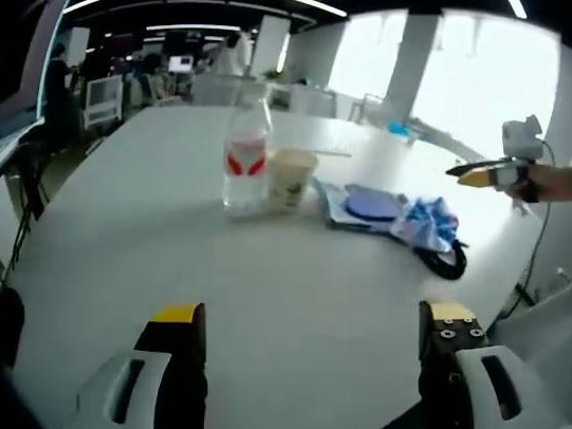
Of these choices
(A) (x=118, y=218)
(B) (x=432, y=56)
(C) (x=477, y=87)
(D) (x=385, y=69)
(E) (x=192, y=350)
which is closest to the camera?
(E) (x=192, y=350)

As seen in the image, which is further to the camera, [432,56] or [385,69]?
[385,69]

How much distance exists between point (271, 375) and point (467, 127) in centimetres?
274.9

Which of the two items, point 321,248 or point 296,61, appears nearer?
point 321,248

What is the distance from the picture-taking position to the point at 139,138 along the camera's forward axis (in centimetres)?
49.4

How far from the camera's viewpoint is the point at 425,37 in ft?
6.043

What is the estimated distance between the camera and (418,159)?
0.856 metres

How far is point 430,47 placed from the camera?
6.020 ft

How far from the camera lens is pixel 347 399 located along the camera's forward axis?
13.0 centimetres

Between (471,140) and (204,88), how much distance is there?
2578 mm

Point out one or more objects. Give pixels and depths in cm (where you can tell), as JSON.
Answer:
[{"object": "tilted board", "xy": [33, 68]}, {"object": "blue tissue pack", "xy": [427, 226], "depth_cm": 27.5}, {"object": "white table", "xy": [136, 256], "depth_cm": 21.1}, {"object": "paper cup", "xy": [291, 178], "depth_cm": 28.9}, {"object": "water bottle", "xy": [245, 161]}]

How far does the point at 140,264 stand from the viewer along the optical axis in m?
0.203

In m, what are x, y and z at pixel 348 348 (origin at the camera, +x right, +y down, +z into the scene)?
(0.054, 0.122, 0.172)

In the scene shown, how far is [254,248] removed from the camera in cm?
26.1

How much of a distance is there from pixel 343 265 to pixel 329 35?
5460 millimetres

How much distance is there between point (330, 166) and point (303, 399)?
485mm

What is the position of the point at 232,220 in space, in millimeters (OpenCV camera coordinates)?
(-73, 8, 297)

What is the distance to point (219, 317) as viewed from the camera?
181 millimetres
